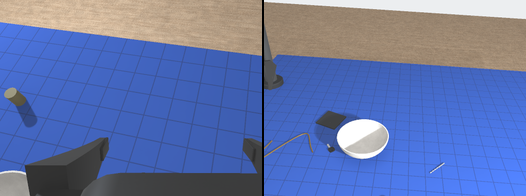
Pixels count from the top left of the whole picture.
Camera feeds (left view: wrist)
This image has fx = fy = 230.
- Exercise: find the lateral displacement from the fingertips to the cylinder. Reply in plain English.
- 0.302 metres left, roughly.
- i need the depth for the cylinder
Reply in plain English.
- Estimated at 0.467 metres.
